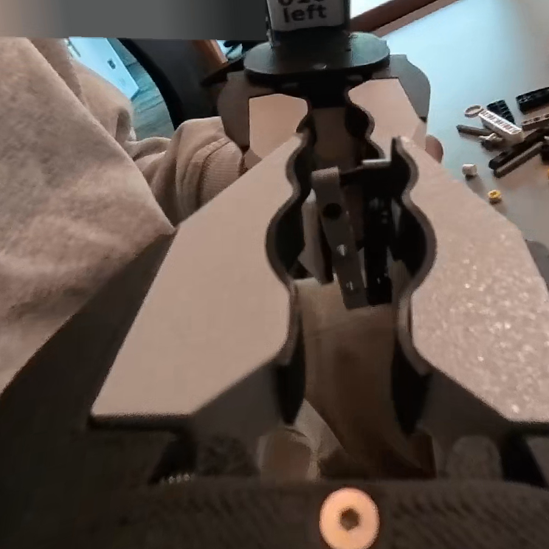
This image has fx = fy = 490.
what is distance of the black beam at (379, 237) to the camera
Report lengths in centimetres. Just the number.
14.9
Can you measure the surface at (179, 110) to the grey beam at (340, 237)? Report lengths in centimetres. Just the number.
108.2
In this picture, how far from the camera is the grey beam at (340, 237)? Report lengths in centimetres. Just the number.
14.9
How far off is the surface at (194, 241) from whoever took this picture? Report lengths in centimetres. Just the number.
9.7
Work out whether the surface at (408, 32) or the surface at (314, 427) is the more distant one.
surface at (408, 32)
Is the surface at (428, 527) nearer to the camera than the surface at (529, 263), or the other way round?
surface at (428, 527)
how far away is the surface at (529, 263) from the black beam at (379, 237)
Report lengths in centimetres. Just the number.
6.8
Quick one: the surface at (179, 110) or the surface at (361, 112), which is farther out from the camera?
surface at (179, 110)
